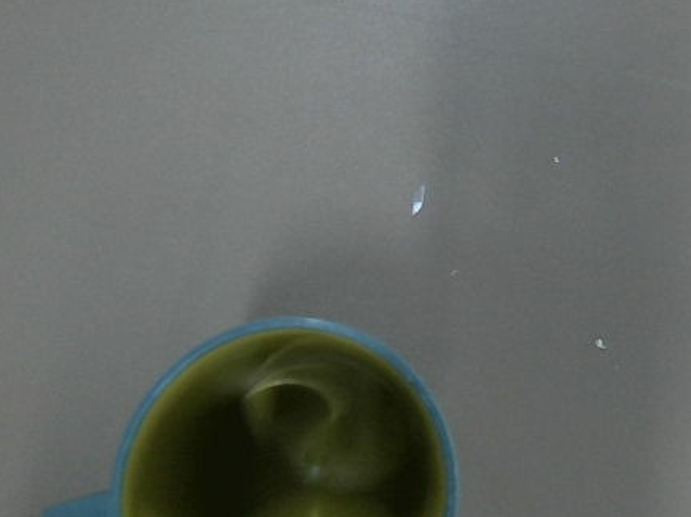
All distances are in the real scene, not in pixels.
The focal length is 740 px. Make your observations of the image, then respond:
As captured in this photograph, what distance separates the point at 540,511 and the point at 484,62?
0.606ft

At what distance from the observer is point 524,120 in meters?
0.31

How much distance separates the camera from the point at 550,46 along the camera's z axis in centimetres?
31.4

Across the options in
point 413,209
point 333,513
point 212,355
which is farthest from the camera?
point 413,209

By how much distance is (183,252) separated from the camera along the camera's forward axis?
0.30m

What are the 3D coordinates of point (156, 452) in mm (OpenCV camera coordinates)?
(-51, 53, 206)

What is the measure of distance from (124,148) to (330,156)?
8.4cm

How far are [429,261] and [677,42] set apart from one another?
0.491 feet

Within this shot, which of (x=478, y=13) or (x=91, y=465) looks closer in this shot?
(x=91, y=465)

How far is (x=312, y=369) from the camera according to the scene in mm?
277

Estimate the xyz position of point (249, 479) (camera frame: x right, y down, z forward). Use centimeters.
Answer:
(-3.6, 8.2, 27.9)

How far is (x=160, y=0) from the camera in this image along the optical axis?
1.055ft

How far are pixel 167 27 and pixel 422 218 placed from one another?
0.14 m

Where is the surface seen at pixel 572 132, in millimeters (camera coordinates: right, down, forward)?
(96, -54, 306)

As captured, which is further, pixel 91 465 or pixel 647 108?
pixel 647 108

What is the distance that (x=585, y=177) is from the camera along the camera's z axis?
302 mm

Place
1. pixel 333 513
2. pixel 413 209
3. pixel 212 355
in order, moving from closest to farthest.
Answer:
pixel 212 355, pixel 333 513, pixel 413 209

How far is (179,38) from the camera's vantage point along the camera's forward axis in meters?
0.32

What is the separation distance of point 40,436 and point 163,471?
90 millimetres

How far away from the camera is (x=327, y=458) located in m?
0.28

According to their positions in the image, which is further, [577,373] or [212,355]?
[577,373]

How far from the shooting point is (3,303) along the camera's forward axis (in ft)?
0.97

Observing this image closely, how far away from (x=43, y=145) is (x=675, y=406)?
0.900 ft
